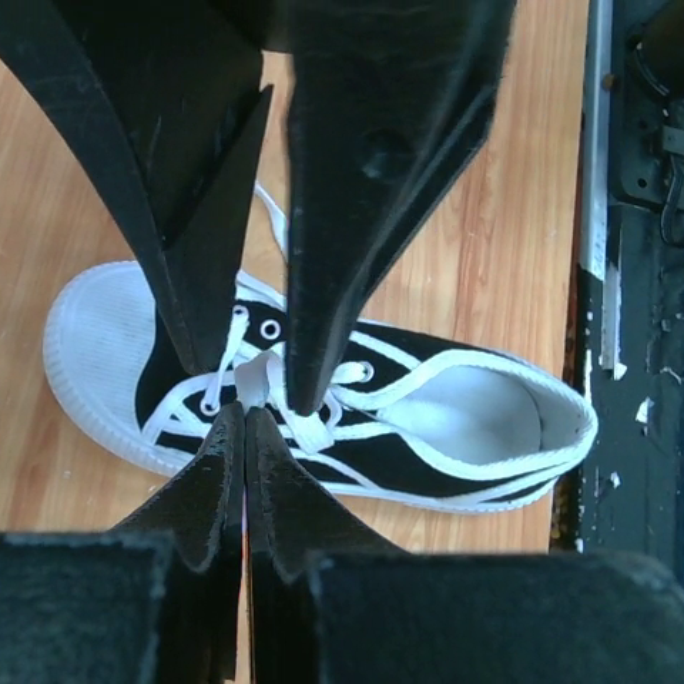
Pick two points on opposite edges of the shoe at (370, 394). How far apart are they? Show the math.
Real size ≈ 23.0 cm
Edges: (45, 352), (596, 424)
Apparent size = √((596 - 45)² + (424 - 352)²) = 556 px
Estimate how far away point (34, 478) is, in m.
0.290
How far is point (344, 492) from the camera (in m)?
0.275
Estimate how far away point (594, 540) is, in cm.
32.9
